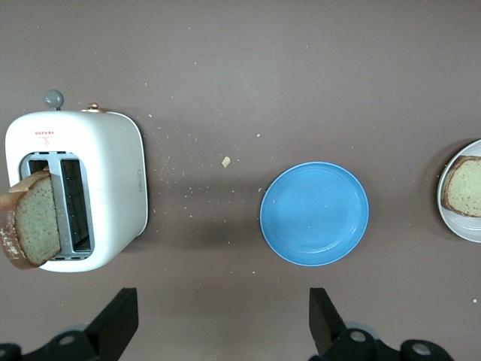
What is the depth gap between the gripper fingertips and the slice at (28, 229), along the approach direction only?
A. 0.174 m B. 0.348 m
A. 0.174 m
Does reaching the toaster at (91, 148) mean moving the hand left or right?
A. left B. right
A. left
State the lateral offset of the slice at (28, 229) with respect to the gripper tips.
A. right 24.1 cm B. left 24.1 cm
B. left 24.1 cm
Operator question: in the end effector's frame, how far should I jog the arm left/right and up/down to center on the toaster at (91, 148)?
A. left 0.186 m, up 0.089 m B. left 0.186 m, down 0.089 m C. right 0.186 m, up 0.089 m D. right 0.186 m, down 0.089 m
A. left 0.186 m, up 0.089 m
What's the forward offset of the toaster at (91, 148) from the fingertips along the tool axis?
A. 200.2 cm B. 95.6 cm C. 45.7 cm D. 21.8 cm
D. 21.8 cm
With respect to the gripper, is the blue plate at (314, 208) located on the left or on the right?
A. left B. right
B. right
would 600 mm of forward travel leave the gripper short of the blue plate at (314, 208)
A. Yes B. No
B. No
